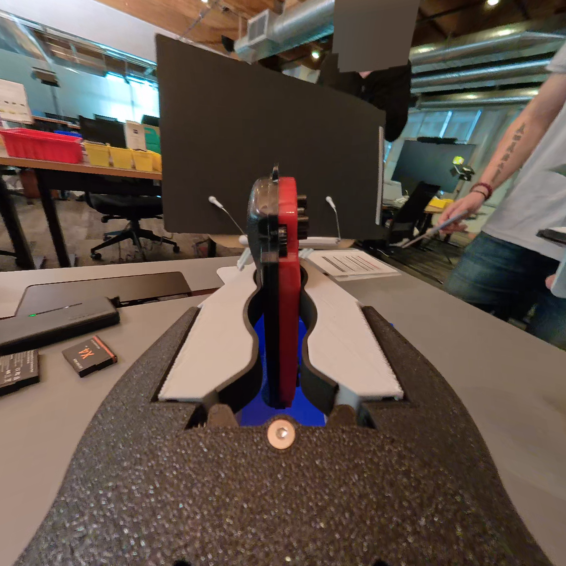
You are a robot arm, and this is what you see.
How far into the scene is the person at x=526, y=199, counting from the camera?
65.4cm
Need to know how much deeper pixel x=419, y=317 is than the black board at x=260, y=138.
14.0cm
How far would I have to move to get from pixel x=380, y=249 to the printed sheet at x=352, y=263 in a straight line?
188.8cm
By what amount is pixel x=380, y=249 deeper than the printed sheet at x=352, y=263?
169.0cm
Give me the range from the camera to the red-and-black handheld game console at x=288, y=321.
10.7cm
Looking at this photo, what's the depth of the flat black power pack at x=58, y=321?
32.7cm
